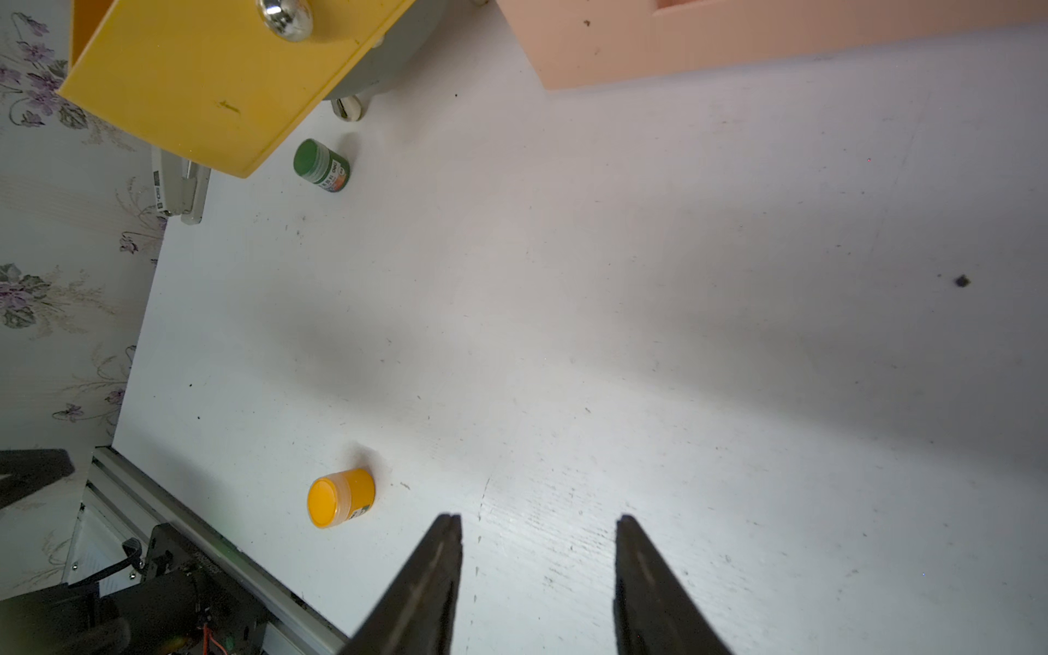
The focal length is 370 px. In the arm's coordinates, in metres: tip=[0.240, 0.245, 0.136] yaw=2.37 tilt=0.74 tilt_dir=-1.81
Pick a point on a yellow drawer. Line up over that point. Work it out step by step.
Yellow drawer: pixel (183, 71)
Spot straight below the gripper: (623, 454)
Offset right in the image ≈ -0.198 m
Offset up in the image ≈ 0.188 m
Image right, in the arm's axes = (cos(yaw), sin(yaw)) = (cos(2.37), sin(2.37)) = (-0.717, 0.697)
Image up, in the arm's axes = (-sin(yaw), cos(yaw)) = (-0.697, -0.717)
Move = offset right · image right + offset up · image up = -0.198 · (-0.717, 0.697) + 0.188 · (-0.697, -0.717) = (0.011, -0.273) m
New position = tip + move = (0.240, 0.245) + (0.011, -0.273) = (0.251, -0.028) m
Distance to move = √(0.011² + (-0.273)²) = 0.273 m
Already lined up (within 0.02 m)? 0.273 ≥ 0.02, so no
